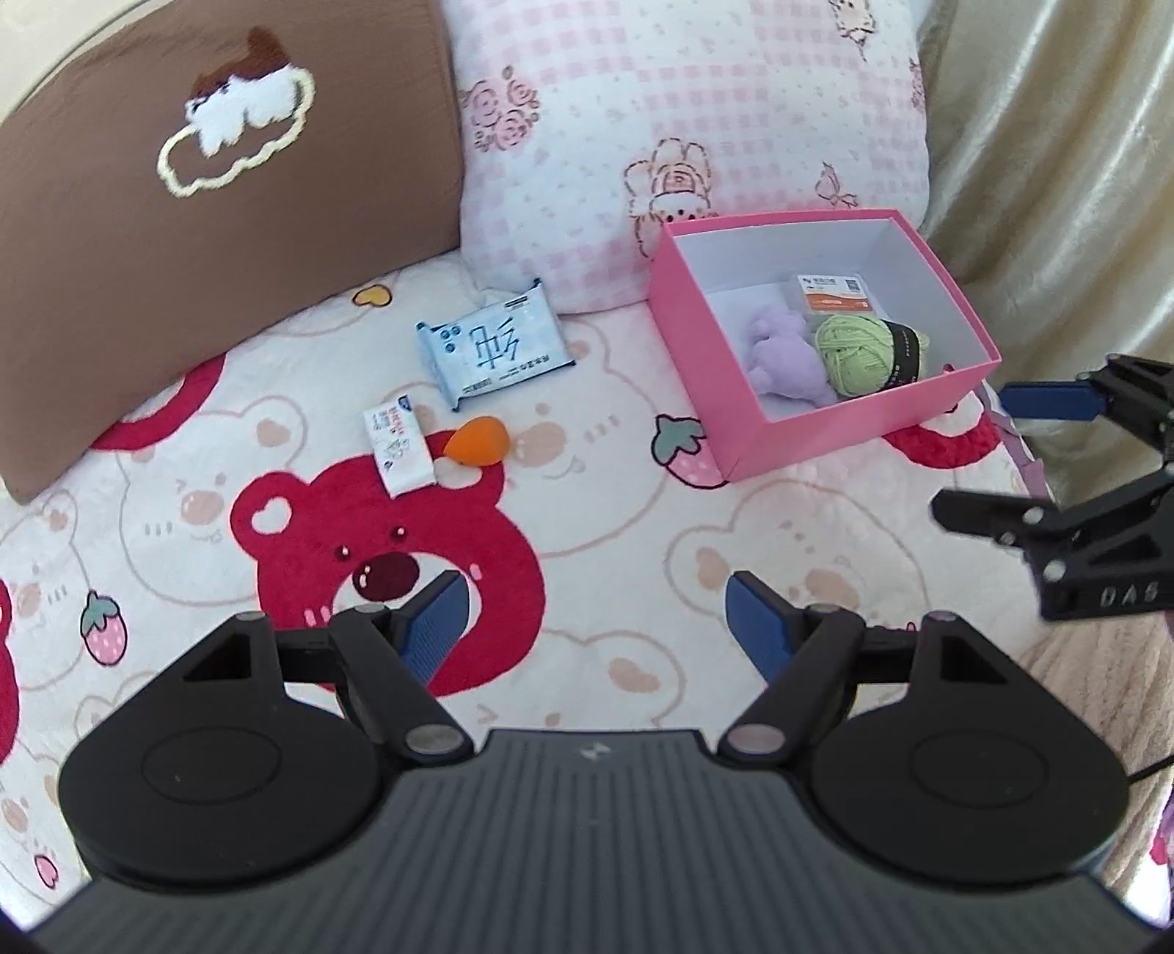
Q1. Suppose the purple plush toy is moved to where the orange sponge now sits. Which way does it go in the image, right or left?
a. right
b. left
A1. b

Q2. If the small white packet at column 398, row 452 were in the middle of the frame, which direction, right or left, would the camera turn to put the green yarn ball there instead?
a. left
b. right
A2. b

